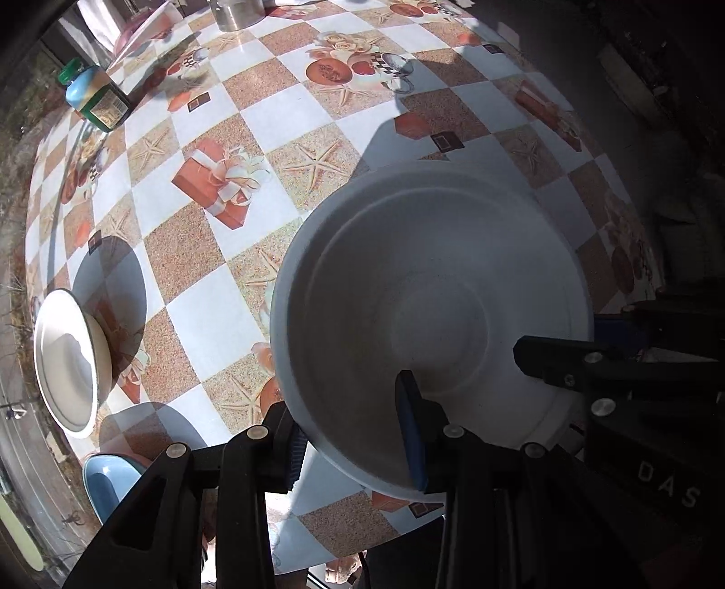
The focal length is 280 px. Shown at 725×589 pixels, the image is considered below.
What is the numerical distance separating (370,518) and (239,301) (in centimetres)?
19.3

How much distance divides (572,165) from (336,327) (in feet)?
0.923

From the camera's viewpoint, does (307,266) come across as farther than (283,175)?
No

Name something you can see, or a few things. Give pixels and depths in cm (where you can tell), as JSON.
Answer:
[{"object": "large white plate", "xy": [431, 290], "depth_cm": 12.7}, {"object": "green cap", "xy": [70, 72]}, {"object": "metal pot", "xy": [236, 14]}, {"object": "table", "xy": [199, 253], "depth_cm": 18.2}, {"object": "blue bowl", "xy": [106, 480]}, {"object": "cream bowl", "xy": [68, 357]}]

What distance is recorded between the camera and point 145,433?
17.3 centimetres

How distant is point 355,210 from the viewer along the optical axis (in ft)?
0.332

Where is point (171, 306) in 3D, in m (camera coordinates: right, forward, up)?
(-0.142, 0.179, 0.000)

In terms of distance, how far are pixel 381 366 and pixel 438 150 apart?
0.562 feet

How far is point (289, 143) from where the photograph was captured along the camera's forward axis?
0.186 metres

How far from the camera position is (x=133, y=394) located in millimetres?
174

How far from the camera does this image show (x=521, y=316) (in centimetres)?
11.8

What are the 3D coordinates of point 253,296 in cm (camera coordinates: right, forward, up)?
(-7.1, 18.1, 0.7)

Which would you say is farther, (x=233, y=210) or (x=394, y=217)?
(x=233, y=210)

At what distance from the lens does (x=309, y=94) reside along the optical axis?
18.8cm

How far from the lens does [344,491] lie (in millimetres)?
175

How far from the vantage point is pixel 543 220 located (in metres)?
0.099

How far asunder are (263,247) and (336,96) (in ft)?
0.481
